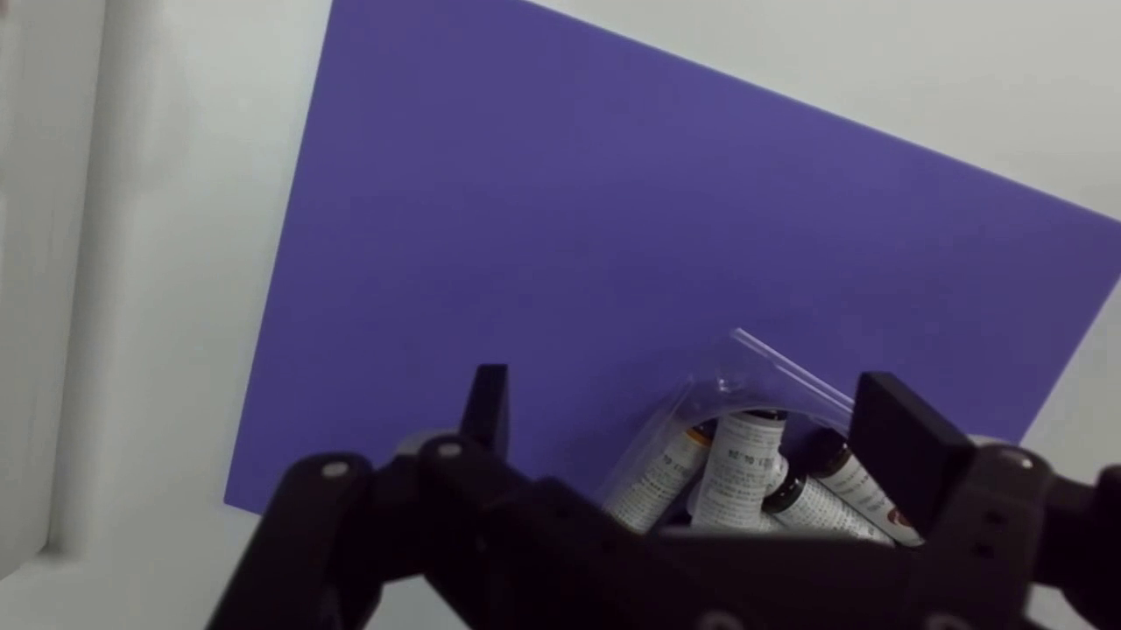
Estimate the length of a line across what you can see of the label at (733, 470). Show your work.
Real size ≈ 2.3 cm
Edges: (708, 463), (768, 481)
Size in pixels = √((768 − 708)² + (481 − 463)²) = 63 px
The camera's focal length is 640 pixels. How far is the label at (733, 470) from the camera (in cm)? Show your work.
Distance = focal length × real size ÷ size in pixels = 640 × 2.3 ÷ 63 = 23.4 cm
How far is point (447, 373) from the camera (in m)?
0.287
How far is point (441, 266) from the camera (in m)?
0.272
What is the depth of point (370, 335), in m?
0.283
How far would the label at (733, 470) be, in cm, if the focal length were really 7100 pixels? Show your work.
Distance = focal length × real size ÷ size in pixels = 7100 × 2.3 ÷ 63 = 259.2 cm
